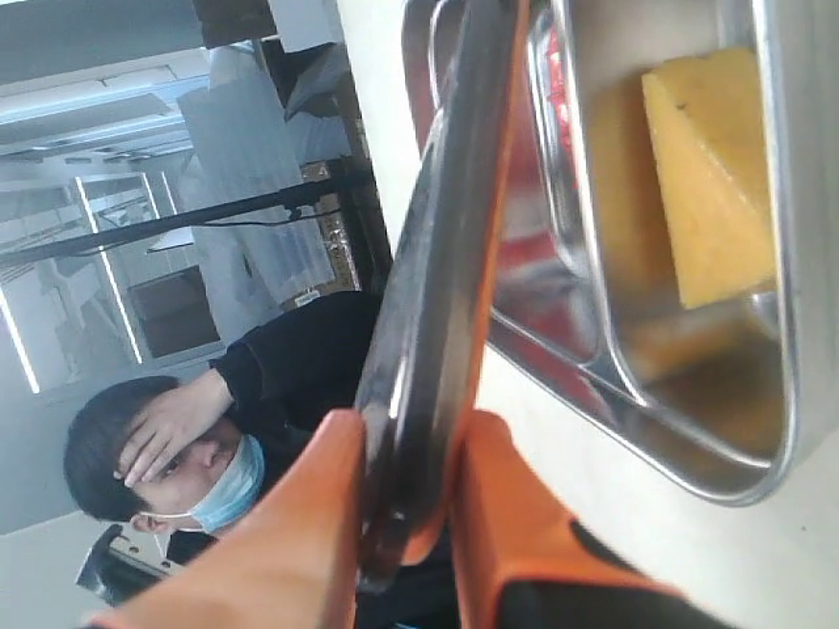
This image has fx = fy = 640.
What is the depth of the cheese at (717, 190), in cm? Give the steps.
True size ≈ 6.5 cm
Edge pixels: (696, 58), (735, 295)
Apparent size = √((735 - 696)² + (295 - 58)²) = 240 px
Depth = focal length · true size / apparent size = 640 · 6.5 / 240 = 17.3 cm
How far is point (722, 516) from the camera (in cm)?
25.5
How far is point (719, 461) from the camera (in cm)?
15.1
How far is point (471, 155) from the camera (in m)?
0.092
